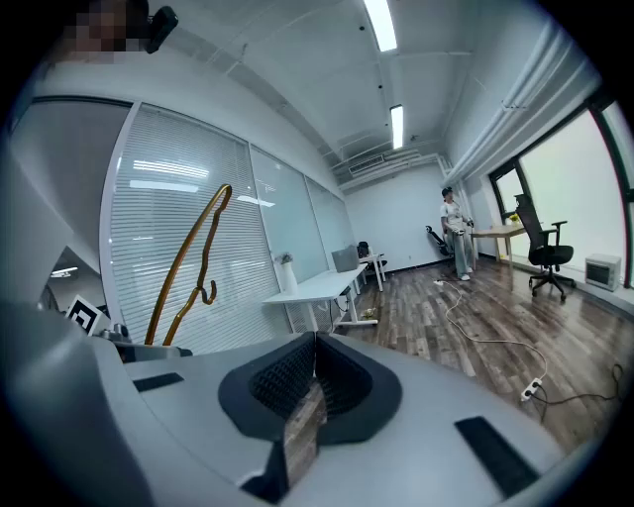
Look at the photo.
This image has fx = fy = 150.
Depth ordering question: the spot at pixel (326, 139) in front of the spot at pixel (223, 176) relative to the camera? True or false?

False.

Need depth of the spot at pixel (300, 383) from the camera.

0.3 ft.

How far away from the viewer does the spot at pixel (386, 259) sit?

The spot at pixel (386, 259) sits about 13.3 ft away.

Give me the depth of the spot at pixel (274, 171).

Depth: 5.3 ft.

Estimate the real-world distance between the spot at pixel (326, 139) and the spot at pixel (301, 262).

Just about 9.3 ft.

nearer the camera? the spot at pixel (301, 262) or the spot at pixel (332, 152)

The nearer one is the spot at pixel (301, 262).

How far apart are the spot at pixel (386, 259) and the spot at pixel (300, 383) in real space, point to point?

I get 14.5 ft.

